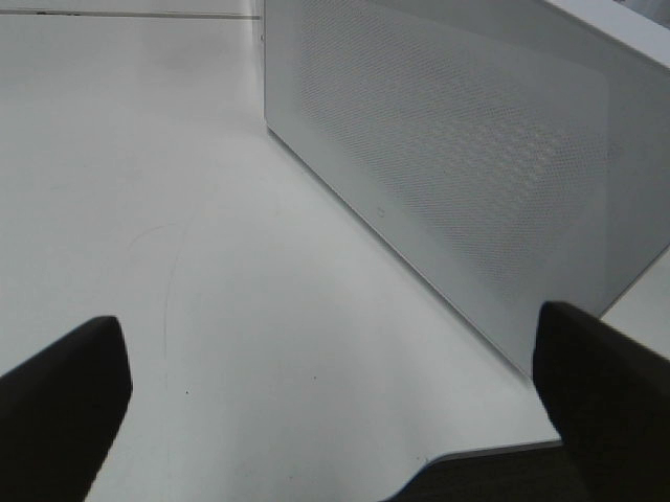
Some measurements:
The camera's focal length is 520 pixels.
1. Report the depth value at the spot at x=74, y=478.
approx. 0.098 m
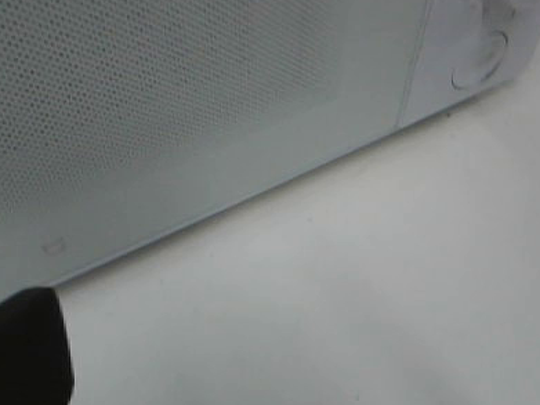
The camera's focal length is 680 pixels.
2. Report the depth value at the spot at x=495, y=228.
approx. 0.333 m
